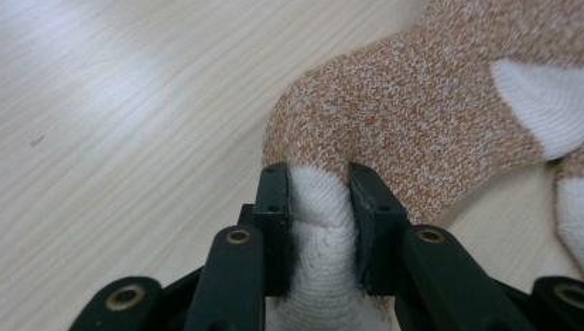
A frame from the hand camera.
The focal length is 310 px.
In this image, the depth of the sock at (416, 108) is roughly 13 centimetres.
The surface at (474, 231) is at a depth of 13 centimetres.
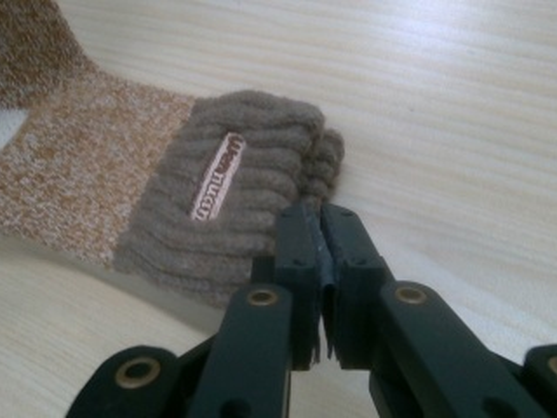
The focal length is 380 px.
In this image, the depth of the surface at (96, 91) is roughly 19 centimetres.
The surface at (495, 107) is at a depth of 18 centimetres.
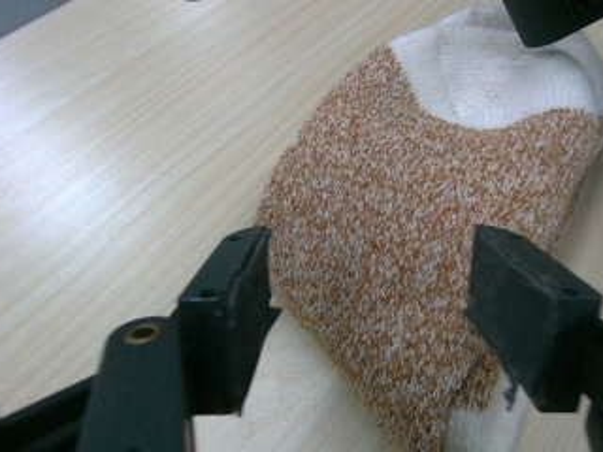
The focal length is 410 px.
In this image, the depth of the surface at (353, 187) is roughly 15 centimetres.
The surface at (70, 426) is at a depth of 6 centimetres.
